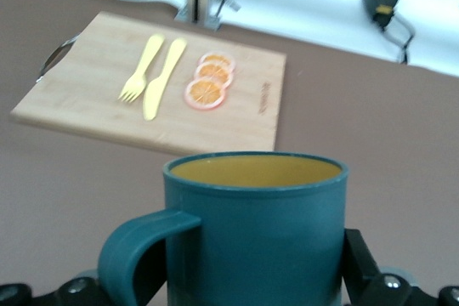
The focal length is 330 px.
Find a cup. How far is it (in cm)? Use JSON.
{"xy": [250, 224], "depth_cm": 10.9}
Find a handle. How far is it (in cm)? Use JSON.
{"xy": [133, 240], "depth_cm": 10.1}
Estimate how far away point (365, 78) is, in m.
0.610
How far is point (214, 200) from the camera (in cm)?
10.9
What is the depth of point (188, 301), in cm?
12.0
